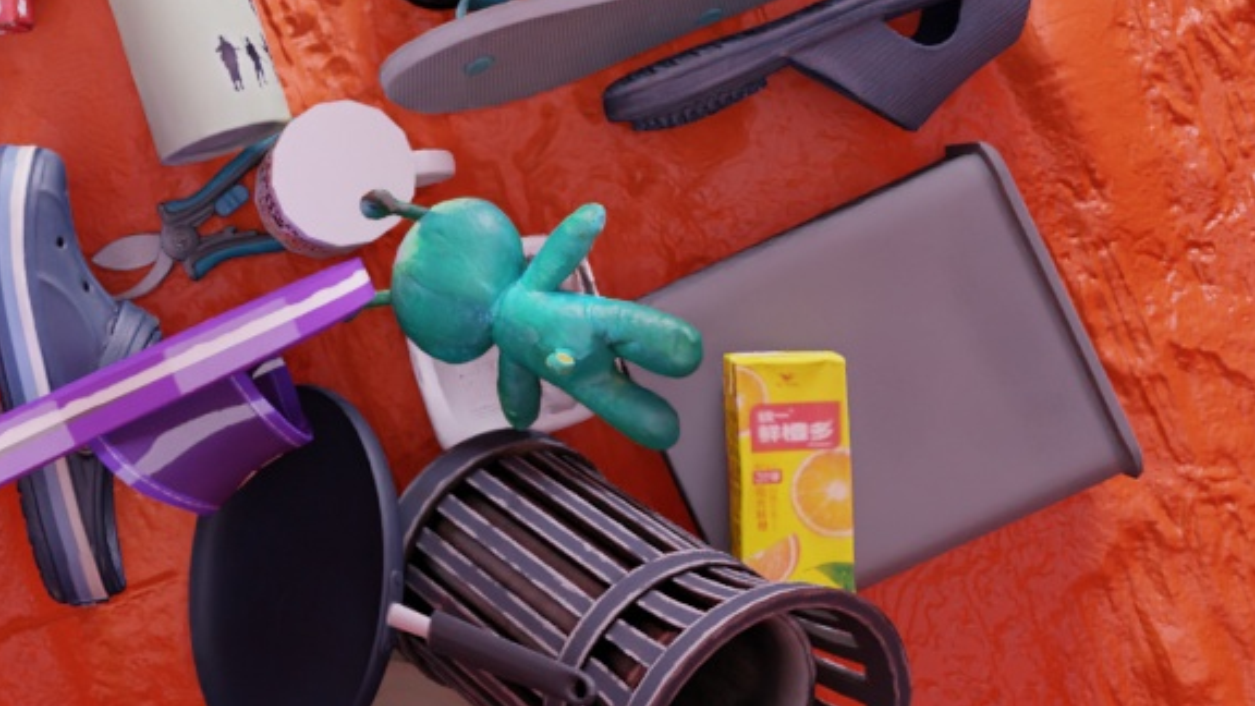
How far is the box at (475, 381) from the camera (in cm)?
105.6
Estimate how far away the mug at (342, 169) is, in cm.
107.0
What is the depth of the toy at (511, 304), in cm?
98.2
